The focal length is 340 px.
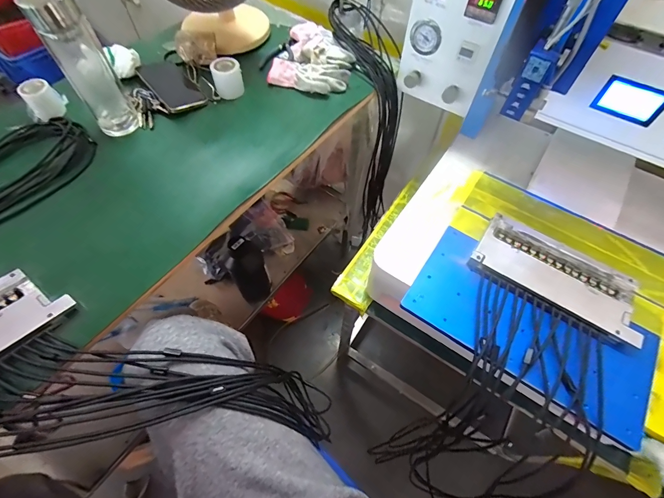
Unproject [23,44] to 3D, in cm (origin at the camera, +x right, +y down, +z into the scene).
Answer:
(-167.4, -110.7, 182.2)

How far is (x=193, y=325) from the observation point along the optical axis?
46.1 centimetres

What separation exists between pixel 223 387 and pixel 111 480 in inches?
32.70

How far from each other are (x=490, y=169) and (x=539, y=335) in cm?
34.4

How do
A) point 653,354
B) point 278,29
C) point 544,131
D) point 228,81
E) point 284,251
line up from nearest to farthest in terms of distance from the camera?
1. point 653,354
2. point 228,81
3. point 544,131
4. point 278,29
5. point 284,251

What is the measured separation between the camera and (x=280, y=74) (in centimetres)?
67.1

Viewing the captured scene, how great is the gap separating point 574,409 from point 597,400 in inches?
1.18

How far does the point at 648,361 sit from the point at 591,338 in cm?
6.8

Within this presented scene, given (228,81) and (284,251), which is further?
(284,251)

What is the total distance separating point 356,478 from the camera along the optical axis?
0.974m

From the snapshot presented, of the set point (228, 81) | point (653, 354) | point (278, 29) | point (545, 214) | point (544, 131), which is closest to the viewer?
point (653, 354)

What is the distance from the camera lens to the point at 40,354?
394 mm

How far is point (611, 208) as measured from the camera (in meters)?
0.562

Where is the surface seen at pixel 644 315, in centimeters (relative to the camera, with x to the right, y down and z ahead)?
(41.0, 8.8, 44.2)

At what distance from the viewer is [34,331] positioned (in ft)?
1.276

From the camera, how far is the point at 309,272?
3.849 ft

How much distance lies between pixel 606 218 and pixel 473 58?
0.347 m

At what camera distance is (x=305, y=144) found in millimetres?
585

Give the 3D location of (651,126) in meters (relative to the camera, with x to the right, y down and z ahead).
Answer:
(0.488, -0.186, 0.512)

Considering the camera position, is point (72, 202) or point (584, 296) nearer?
point (584, 296)

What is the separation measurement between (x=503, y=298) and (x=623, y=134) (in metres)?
0.356

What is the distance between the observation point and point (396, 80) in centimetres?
69.2

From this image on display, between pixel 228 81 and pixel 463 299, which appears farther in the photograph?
pixel 228 81
